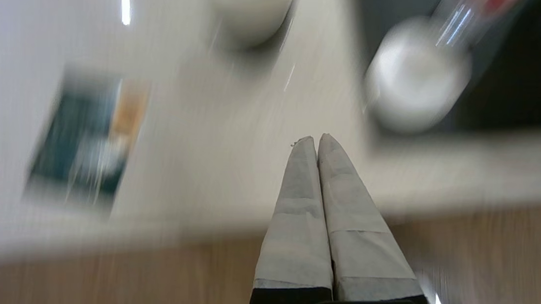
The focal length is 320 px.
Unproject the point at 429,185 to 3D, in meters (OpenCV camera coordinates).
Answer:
(0.174, 0.037, 0.341)

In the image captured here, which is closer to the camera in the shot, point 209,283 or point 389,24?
point 389,24

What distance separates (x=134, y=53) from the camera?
38.7 cm

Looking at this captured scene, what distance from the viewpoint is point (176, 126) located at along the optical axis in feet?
1.193

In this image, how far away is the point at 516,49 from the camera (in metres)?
0.368

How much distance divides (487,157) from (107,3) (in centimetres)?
48.1

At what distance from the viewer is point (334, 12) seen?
15.51 inches

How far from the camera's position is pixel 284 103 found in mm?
368

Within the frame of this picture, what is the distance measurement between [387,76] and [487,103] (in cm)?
11.9

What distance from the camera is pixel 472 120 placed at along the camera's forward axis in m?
0.353

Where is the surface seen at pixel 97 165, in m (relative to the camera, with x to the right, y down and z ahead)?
(-0.185, 0.015, 0.352)

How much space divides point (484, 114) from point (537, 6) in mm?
156

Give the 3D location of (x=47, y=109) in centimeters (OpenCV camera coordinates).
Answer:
(-24.8, -4.7, 37.1)

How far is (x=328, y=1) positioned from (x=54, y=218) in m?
0.394

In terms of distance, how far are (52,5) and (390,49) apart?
0.407 metres

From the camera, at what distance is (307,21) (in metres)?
0.392

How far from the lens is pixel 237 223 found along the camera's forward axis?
1.116 ft

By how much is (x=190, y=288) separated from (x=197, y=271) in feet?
0.192

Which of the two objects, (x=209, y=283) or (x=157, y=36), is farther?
(x=209, y=283)

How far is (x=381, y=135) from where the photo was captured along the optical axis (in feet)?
1.165
